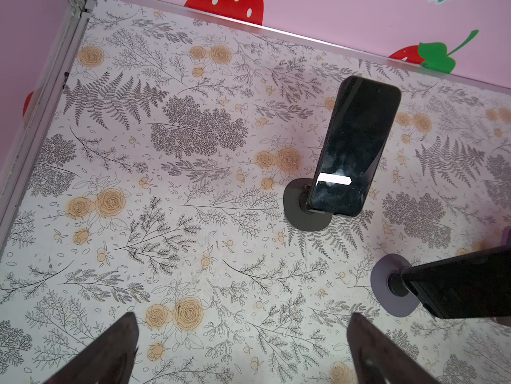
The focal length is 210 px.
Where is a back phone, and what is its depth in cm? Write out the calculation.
Pixel: (356, 147)
Endpoints: (324, 140), (380, 157)
Apparent size = √((380 − 324)² + (157 − 140)²) = 59 px
Actual size ≈ 7.0 cm
Depth = focal length × actual size / apparent size = 210 × 7.0 / 59 = 24.9 cm
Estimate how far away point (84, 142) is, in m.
0.315
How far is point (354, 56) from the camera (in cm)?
42.2
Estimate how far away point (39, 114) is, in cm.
31.6
